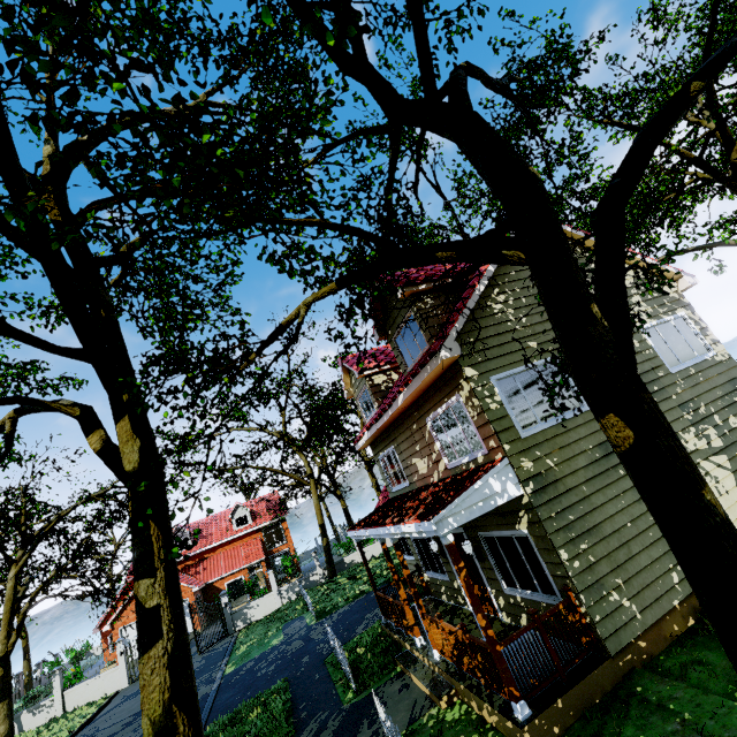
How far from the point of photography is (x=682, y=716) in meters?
4.98

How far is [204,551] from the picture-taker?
3759cm

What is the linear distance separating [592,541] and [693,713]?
239cm

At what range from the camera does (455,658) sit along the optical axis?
7.61 meters

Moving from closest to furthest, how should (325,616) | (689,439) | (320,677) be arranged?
(689,439) → (320,677) → (325,616)

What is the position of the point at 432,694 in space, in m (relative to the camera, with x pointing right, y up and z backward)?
(1.33, -6.80, -7.68)

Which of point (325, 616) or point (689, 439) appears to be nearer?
point (689, 439)

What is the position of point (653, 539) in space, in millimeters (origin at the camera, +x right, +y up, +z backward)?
(5568, -3341, -7199)

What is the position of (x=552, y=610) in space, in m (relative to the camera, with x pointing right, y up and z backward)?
(3.18, -4.19, -6.38)

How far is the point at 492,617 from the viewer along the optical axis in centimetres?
934

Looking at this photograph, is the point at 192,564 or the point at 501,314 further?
the point at 192,564

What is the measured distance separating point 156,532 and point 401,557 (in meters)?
5.62

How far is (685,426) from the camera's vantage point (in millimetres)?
8609

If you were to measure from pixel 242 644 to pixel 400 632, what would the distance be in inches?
569

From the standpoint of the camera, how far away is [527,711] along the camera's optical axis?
5.63m

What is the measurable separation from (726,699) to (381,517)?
711 cm

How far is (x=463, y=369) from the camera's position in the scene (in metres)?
7.84

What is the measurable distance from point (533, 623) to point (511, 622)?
296cm

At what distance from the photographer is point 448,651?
785 cm

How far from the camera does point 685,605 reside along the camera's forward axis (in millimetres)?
6824

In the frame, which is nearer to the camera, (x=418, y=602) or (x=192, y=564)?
(x=418, y=602)

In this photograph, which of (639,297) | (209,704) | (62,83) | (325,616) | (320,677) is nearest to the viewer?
(62,83)

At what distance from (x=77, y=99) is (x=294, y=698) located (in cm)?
1417
